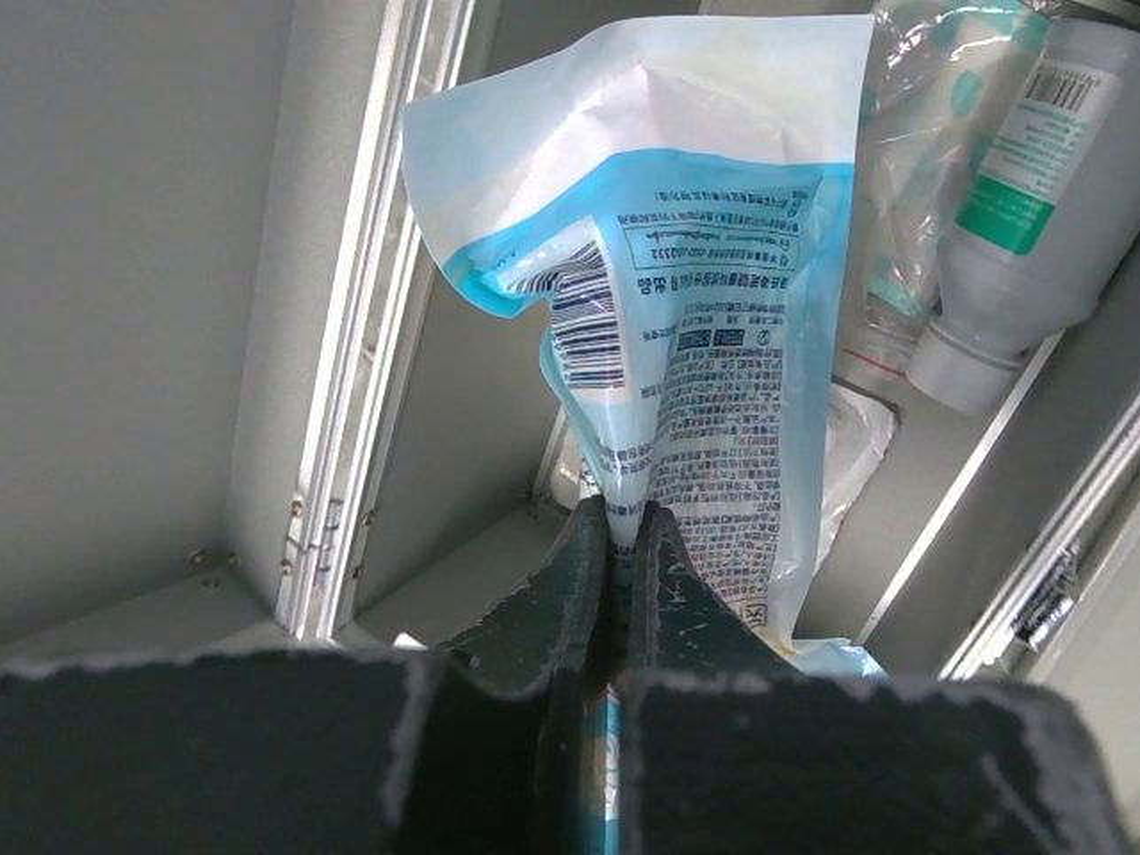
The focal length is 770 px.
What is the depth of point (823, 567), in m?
0.295
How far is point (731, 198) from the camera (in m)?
0.133
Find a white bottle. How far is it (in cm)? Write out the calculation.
Pixel: (1121, 98)
Edges: (977, 180), (1121, 255)
Apparent size = √((1121 - 977)² + (255 - 180)²) = 162 px
Actual size ≈ 4.1 cm
Distance from the camera = focal length × actual size / apparent size = 770 × 4.1 / 162 = 19.5 cm
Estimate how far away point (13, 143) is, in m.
0.141
